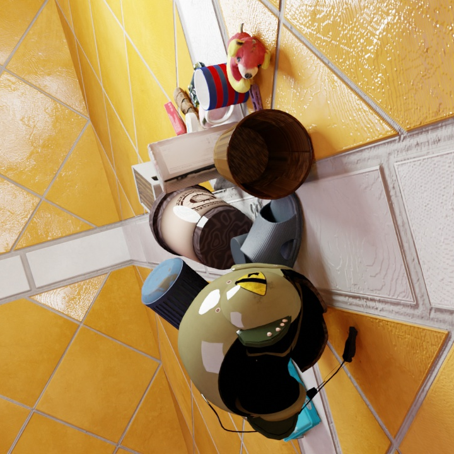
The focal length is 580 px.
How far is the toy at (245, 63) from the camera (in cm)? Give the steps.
Edge pixels: (263, 42), (230, 84)
Actual span ≈ 8.6 cm
Span in pixels = sqrt((263 - 230)^2 + (84 - 42)^2) = 53 px
Depth = focal length * actual span / span in pixels = 580 * 8.6 / 53 = 94.1 cm
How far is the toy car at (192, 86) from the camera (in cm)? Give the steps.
Edge pixels: (200, 61), (193, 105)
Actual span ≈ 9.1 cm
Span in pixels = sqrt((200 - 193)^2 + (105 - 61)^2) = 45 px
Depth = focal length * actual span / span in pixels = 580 * 9.1 / 45 = 117.3 cm
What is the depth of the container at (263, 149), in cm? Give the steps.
Edge pixels: (213, 154), (314, 154)
Actual span ≈ 16.2 cm
Span in pixels = 314 - 213 = 101 px
Depth = focal length * actual span / span in pixels = 580 * 16.2 / 101 = 93.0 cm
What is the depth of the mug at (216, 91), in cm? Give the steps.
Edge pixels: (220, 63), (220, 124)
Actual span ≈ 11.0 cm
Span in pixels = 124 - 63 = 61 px
Depth = focal length * actual span / span in pixels = 580 * 11.0 / 61 = 104.6 cm
